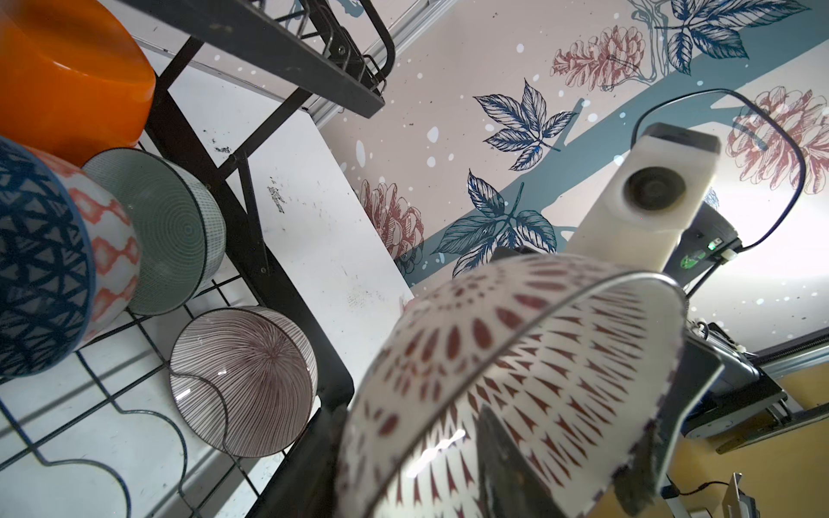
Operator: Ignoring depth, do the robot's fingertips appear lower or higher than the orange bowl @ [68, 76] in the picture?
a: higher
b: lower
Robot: b
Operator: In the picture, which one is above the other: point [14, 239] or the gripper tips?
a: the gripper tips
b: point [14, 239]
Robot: b
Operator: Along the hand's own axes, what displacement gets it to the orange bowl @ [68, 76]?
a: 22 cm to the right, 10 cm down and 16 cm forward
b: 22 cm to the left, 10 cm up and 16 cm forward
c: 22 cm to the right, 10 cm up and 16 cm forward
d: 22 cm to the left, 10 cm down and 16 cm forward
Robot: b
